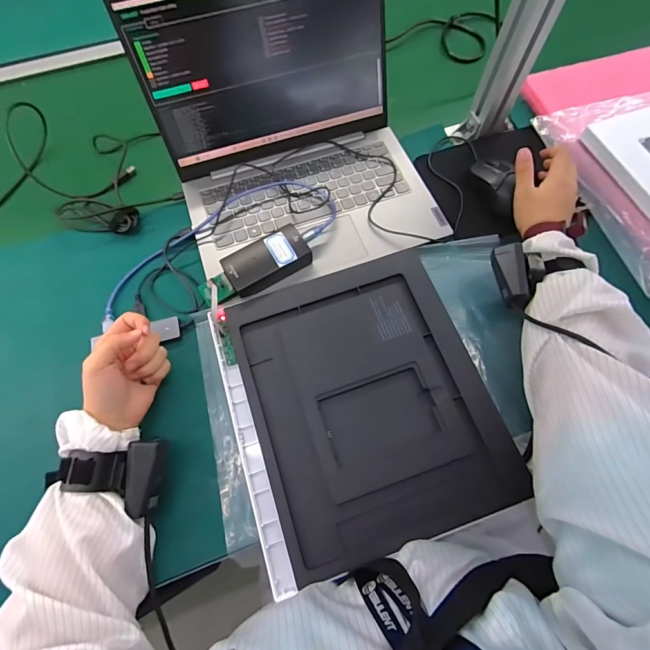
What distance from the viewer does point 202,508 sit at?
377 mm

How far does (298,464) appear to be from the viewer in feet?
1.230

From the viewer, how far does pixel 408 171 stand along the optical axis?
1.730 ft

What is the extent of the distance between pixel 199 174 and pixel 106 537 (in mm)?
456

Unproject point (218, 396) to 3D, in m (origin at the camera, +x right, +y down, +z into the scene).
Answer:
(-0.123, 0.082, 0.419)

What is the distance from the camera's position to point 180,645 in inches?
22.98

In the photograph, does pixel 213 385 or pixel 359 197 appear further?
pixel 359 197

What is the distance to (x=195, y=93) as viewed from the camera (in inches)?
18.43

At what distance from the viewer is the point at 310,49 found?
48.0 cm

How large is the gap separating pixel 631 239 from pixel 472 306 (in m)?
0.218

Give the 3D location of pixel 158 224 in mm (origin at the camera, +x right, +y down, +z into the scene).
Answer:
(-229, -139, 501)

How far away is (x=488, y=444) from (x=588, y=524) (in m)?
0.141

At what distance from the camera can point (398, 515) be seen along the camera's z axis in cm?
36.2

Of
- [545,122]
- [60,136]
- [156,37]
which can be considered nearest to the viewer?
[156,37]

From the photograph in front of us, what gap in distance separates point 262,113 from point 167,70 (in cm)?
12.6

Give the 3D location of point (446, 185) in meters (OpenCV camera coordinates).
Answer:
(0.178, -0.206, 0.534)

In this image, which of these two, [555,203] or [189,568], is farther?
[555,203]

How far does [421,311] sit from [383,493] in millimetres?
205

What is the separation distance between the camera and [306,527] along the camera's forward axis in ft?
1.173

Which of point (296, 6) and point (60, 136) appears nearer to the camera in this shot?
point (296, 6)

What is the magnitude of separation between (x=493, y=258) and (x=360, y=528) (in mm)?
332

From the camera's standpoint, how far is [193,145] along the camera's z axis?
50.5 centimetres

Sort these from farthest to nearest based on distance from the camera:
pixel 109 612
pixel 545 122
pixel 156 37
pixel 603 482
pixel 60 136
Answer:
pixel 60 136
pixel 545 122
pixel 156 37
pixel 109 612
pixel 603 482
